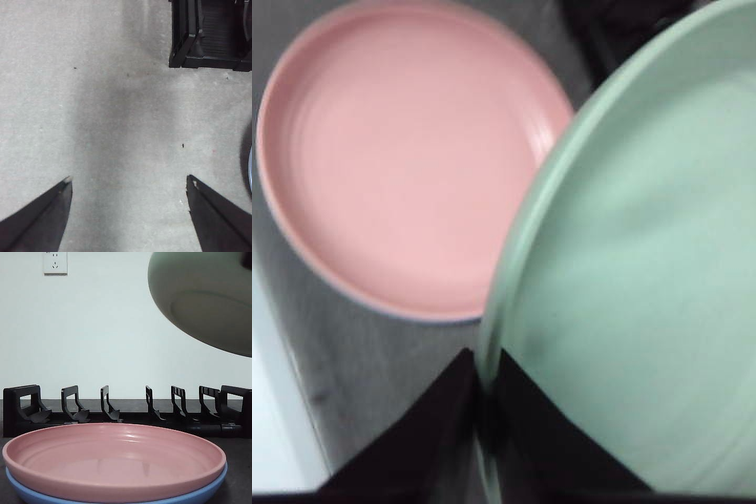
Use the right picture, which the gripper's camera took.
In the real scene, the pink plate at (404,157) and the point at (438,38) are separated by 8 cm, point to point.
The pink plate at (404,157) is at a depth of 31 cm.
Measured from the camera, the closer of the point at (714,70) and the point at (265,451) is the point at (714,70).
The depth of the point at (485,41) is 32 cm.
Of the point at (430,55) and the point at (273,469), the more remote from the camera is the point at (430,55).
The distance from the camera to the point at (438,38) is 31 cm.
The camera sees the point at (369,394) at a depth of 28 cm.
